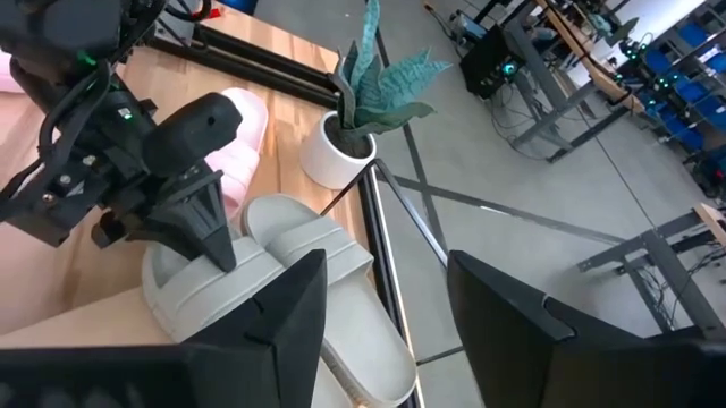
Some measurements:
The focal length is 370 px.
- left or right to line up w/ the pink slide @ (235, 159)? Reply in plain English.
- The pink slide @ (235, 159) lies to the gripper's left.
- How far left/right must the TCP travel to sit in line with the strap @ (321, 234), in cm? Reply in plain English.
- The horizontal offset in the image from the tool tip to the strap @ (321, 234) is 5.3 cm to the left.
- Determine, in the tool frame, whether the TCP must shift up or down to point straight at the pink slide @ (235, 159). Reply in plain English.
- To aim directly at the pink slide @ (235, 159), the end effector must shift, in its own frame, down.
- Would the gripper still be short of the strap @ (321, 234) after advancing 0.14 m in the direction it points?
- yes
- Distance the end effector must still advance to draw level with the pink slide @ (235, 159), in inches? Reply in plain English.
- The approach-axis offset between the TCP and the pink slide @ (235, 159) is 13.1 in.
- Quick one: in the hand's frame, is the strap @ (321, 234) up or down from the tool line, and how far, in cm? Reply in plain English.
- In the tool frame, the vertical correction needed to align with the strap @ (321, 234) is 11.4 cm down.
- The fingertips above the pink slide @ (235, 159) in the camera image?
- No.
